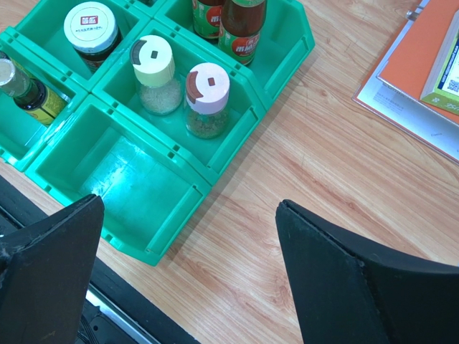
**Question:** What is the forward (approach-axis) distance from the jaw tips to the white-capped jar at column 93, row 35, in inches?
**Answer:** 10 in

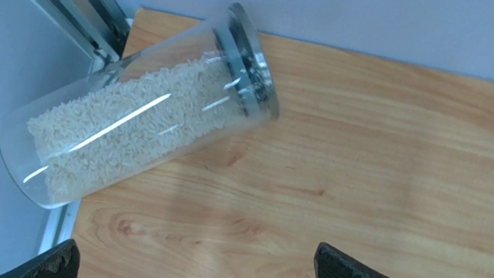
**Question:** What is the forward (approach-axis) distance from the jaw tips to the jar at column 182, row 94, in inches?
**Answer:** 5 in

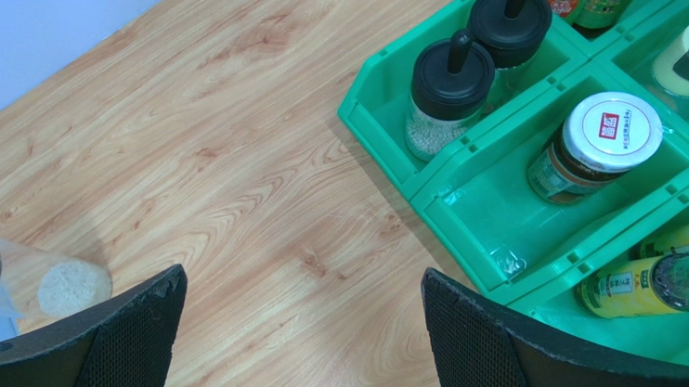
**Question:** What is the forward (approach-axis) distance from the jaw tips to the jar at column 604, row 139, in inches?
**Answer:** 6 in

